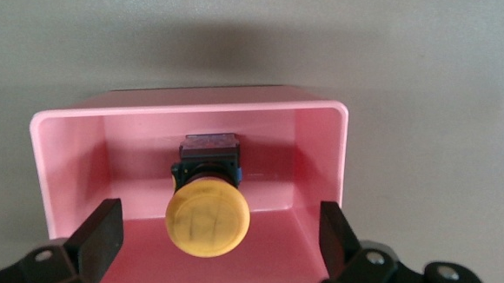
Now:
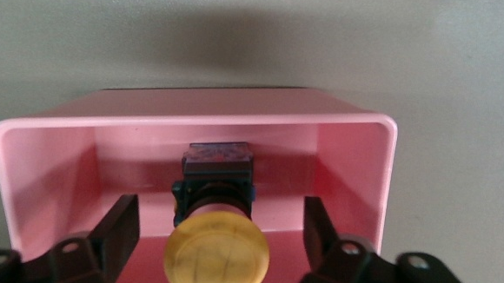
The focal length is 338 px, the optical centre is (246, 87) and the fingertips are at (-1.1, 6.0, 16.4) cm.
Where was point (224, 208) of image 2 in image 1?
[213, 179]
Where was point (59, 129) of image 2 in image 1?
[79, 119]
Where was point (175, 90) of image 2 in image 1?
[172, 89]
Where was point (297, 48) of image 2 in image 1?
[275, 52]
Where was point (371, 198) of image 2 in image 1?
[333, 172]
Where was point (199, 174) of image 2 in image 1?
[193, 158]
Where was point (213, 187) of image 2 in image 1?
[205, 166]
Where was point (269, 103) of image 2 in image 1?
[249, 97]
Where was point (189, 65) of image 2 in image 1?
[184, 68]
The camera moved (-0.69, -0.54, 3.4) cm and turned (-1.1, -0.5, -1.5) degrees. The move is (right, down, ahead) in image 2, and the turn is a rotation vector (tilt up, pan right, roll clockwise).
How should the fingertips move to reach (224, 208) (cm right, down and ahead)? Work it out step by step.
In image 1: (213, 179)
Lens distortion: small
Corrected for the turn = (213, 179) rotated by (1.1, 0.5, 1.5) degrees = (214, 171)
Shift in y = 171 - 208 = -37 px
Pixels from centre = 171 - 87 = 84 px
Depth = (focal length * move down - pixels from centre * move ahead) / shift = (338 * (-0.54) - 84 * 3.4) / (-37) = (-182.52 - 285.6) / (-37) = -468.12 / (-37) = 12.7 cm
Right of the camera = (x - centre x) * depth / focal length = (224 - 246) * 12.7 / 338 = -0.8 cm
Down from the camera = (y - centre y) * depth / focal length = (208 - 87) * 12.7 / 338 = 4.5 cm
From the fingertips = (right, down, depth) - fingertips = (-0.8, 4.5, 12.7) - (-1.1, 6.0, 16.4) = (0.3, -1.5, -3.7) cm
Between the fingers? maybe
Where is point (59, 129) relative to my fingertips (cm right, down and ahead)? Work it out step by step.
In image 1: (79, 119)
Lens distortion: small
Corrected for the turn = (79, 119) rotated by (1.1, 0.5, 1.5) degrees = (82, 108)
Shift in x = 82 - 59 = 23 px
Pixels from centre = 82 - 246 = -164 px
Depth = (focal length * move right - pixels from centre * move ahead) / shift = (338 * (-0.69) - (-164) * 3.4) / 23 = (-233.22 - (-557.6)) / 23 = 324.38 / 23 = 14.1 cm
Right of the camera = (x - centre x) * depth / focal length = (59 - 246) * 14.1 / 338 = -7.8 cm
Down from the camera = (y - centre y) * depth / focal length = (129 - 87) * 14.1 / 338 = 1.8 cm
From the fingertips = (right, down, depth) - fingertips = (-7.8, 1.8, 14.1) - (-1.1, 6.0, 16.4) = (-6.7, -4.2, -2.3) cm
Between the fingers? no
